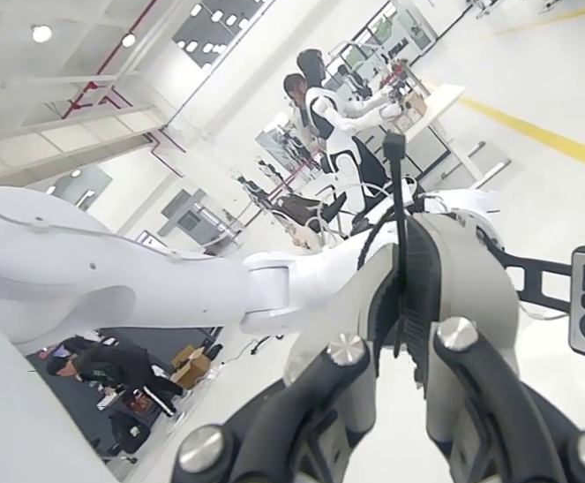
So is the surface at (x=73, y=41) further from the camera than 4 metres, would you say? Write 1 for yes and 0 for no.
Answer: 1
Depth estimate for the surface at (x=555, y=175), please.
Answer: Around 1.93 metres.
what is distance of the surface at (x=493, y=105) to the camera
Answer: About 3.53 metres from the camera.
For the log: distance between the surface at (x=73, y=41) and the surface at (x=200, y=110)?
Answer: Estimated: 1.68 metres.
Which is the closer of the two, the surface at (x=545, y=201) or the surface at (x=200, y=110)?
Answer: Going with the surface at (x=545, y=201).
